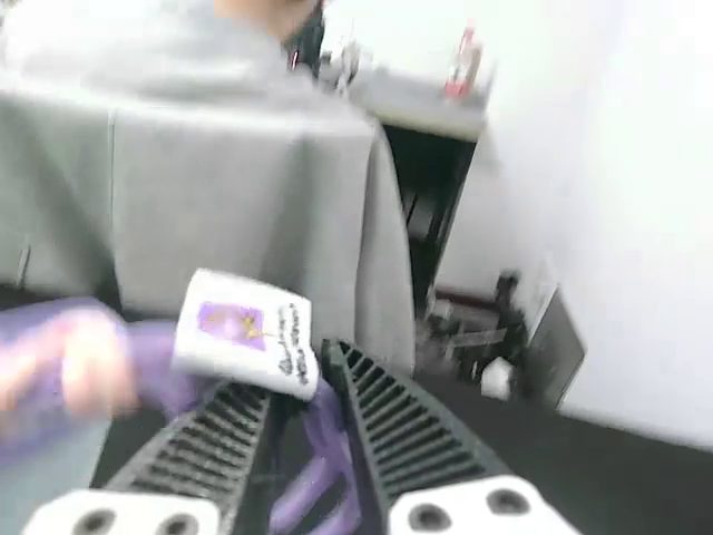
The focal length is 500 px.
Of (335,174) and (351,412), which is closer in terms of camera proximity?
(351,412)

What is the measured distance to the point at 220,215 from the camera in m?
0.524

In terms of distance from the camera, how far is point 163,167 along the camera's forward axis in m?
0.495

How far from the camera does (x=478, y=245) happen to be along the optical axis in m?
1.883

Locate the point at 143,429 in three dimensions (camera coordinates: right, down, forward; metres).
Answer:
(-0.155, 0.125, 0.381)

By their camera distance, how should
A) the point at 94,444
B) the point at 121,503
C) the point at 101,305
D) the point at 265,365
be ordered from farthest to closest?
1. the point at 101,305
2. the point at 94,444
3. the point at 265,365
4. the point at 121,503

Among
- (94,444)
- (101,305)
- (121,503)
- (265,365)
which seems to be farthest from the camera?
(101,305)

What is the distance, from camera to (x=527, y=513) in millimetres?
76

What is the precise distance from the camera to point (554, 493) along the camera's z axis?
0.383 m

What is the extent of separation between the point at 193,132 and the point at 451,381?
1.127 ft

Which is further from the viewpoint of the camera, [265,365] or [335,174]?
[335,174]

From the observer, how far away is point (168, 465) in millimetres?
85

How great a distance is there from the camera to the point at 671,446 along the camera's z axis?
0.438 m

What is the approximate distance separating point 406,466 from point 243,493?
29 mm

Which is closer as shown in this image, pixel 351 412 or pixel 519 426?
pixel 351 412

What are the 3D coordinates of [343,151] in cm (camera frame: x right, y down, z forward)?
(-0.7, -11.6, 52.5)

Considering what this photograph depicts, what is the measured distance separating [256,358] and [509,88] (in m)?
1.708

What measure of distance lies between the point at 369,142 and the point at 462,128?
958mm

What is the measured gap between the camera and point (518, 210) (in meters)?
1.785

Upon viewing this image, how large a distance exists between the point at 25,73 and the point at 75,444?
351mm

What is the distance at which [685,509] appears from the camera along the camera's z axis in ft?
1.264

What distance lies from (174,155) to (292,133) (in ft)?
0.385

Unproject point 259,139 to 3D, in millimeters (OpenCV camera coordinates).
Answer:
(-92, -124, 510)
